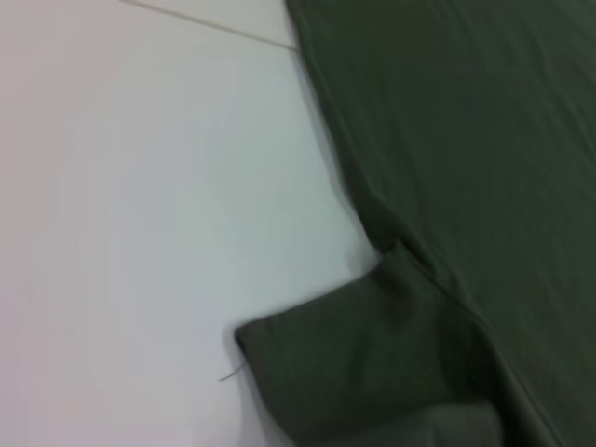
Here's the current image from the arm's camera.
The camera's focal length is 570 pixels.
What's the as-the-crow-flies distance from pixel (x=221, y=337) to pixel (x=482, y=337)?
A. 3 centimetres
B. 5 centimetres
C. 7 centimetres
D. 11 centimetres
D.

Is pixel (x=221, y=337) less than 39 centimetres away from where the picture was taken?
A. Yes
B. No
A.

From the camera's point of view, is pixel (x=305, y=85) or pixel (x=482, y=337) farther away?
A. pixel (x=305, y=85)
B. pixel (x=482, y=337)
A.

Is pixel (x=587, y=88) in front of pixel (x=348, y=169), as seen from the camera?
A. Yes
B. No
B.

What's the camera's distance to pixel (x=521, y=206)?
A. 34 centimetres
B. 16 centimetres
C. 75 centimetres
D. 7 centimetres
A.

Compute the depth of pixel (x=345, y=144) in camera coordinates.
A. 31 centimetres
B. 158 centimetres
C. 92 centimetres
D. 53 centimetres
A.

